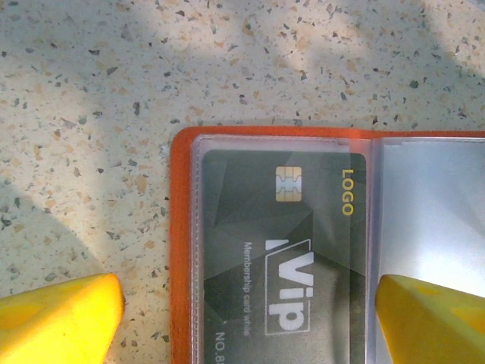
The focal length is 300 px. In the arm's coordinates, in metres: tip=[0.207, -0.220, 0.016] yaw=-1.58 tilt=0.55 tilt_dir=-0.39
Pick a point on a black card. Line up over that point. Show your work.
Black card: at (287, 250)
Where the gripper would land: (245, 288)
Offset right in the picture ≈ 0.014 m
Offset up in the picture ≈ 0.012 m
Picture right, in the arm's axes = (cos(yaw), sin(yaw)) = (cos(-1.58), sin(-1.58)) = (-0.009, -1.000)
Picture up, in the arm's axes = (-sin(yaw), cos(yaw)) = (1.000, -0.009)
Move = offset right × picture right + offset up × picture up = 0.014 × (-0.009, -1.000) + 0.012 × (1.000, -0.009) = (0.012, -0.014) m
Target = tip + move = (0.207, -0.220) + (0.012, -0.014) = (0.219, -0.234) m
Distance to move = √(0.012² + (-0.014)²) = 0.018 m
Already lined up (within 0.02 m)? 0.018 < 0.02, so yes
